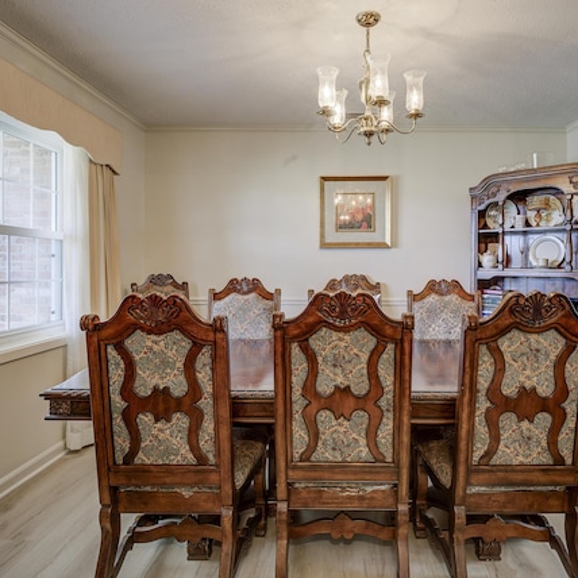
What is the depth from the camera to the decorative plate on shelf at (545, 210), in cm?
351.1
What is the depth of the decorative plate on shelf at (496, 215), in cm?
371.1
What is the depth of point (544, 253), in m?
3.535
